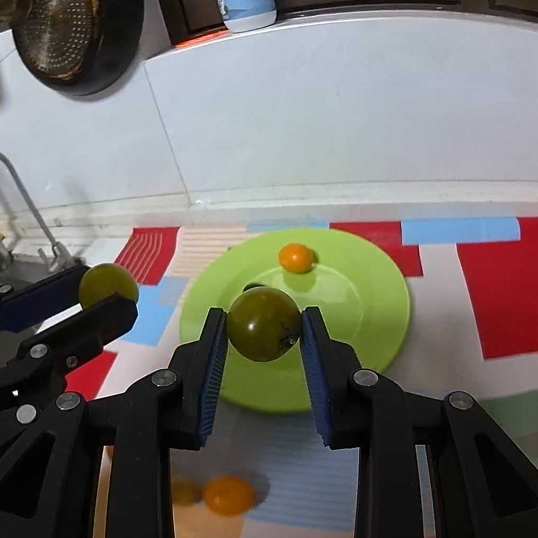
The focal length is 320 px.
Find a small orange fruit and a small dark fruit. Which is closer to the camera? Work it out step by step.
Small orange fruit: pixel (296, 258), depth ≈ 33.3 cm
Small dark fruit: pixel (257, 292), depth ≈ 11.4 cm
Depths: 11.4 < 33.3
Closer: small dark fruit
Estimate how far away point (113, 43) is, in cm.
28.5
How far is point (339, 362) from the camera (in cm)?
8.1
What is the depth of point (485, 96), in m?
0.259
